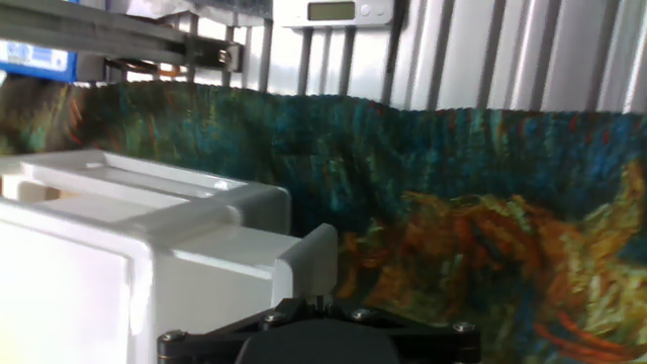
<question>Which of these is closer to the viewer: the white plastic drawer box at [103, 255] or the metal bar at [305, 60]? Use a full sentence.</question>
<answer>When the white plastic drawer box at [103, 255] and the metal bar at [305, 60] are compared by distance to the camera, the closer is the white plastic drawer box.</answer>
